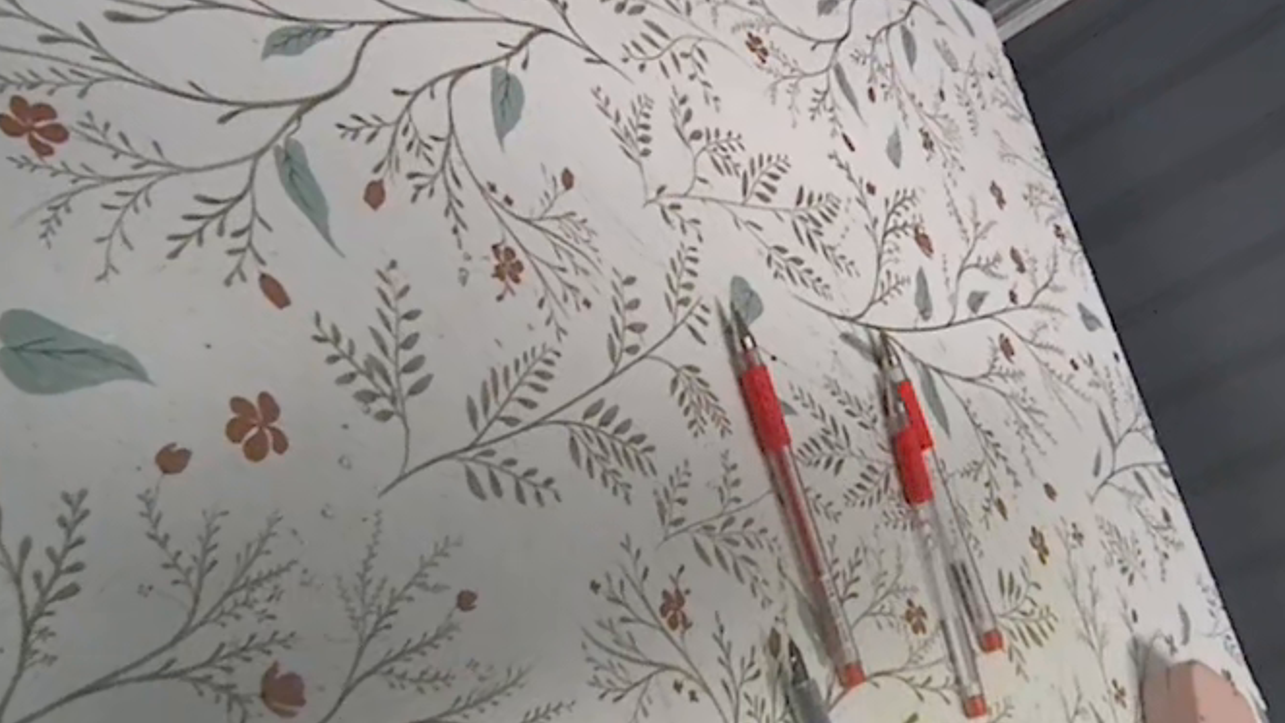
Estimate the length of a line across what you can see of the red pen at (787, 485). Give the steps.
Actual span ≈ 13.5 cm
Edges: (732, 309), (851, 686)
Span in the image = √((851 − 732)² + (686 − 309)²) = 395 px
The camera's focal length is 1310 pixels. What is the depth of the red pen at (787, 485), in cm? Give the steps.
Depth = focal length × actual span / span in the image = 1310 × 13.5 / 395 = 44.8 cm
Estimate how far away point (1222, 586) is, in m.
0.849
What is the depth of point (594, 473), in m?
0.402
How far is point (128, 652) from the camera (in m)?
0.272
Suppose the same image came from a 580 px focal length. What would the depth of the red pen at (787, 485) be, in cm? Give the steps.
Depth = focal length × actual span / span in the image = 580 × 13.5 / 395 = 19.8 cm
